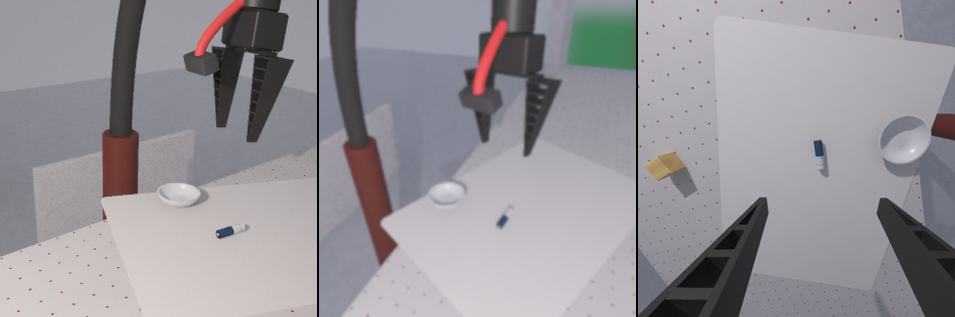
(1) Say whether the cube at (664, 166) sits closer to the lens than the bowl at (904, 139) does.
Solution: No.
(2) Say whether the spot at pixel (652, 213) sits closer to the lens than the battery at (819, 154) does.
Solution: No.
(3) Say whether the spot at pixel (862, 195) sits closer to the lens than the spot at pixel (732, 205) does.
Solution: Yes.
(4) Say whether the spot at pixel (822, 49) sits closer to the lens than the spot at pixel (677, 205) does.
Solution: Yes.
(5) Say whether the spot at pixel (800, 133) sits closer to the lens than the spot at pixel (691, 211) does.
Solution: Yes.
(6) how far apart the spot at pixel (800, 133) and the spot at pixel (691, 211)
Answer in inches. Round it. Don't use digits.
Solution: Twelve inches.
(7) Tell me how far it is between the bowl at (904, 139) and the battery at (819, 154). Answer in inches. Round it. Don't use digits.
Solution: Six inches.
